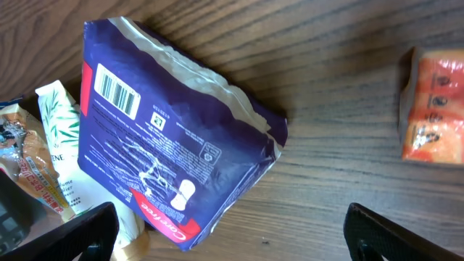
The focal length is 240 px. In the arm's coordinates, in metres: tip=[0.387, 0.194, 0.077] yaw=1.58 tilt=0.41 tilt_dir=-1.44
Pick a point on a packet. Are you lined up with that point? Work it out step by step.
Packet: at (183, 141)
Spot straight below the gripper: (256, 167)
Offset right in the image ~ -0.040 m
Offset up in the image ~ 0.010 m
Image right, in the arm's axes = (cos(yaw), sin(yaw)) = (cos(1.58), sin(1.58)) = (-0.009, 1.000)
Image up, in the arm's axes = (-sin(yaw), cos(yaw)) = (-1.000, -0.009)
Move = offset right * image right + offset up * image up = -0.040 * (-0.009, 1.000) + 0.010 * (-1.000, -0.009) = (-0.010, -0.040) m
New position = tip + move = (0.387, 0.194) + (-0.010, -0.040) = (0.377, 0.154) m
Length of the move = sqrt((-0.010)**2 + (-0.040)**2) = 0.041 m
Lined up (within 0.02 m)? 0.041 >= 0.02, so no
